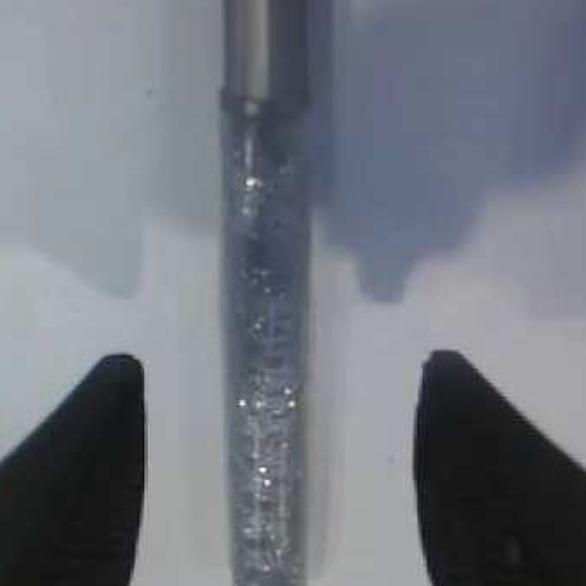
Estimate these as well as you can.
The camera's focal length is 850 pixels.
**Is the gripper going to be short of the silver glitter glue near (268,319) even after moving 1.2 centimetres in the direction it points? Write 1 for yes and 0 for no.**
1

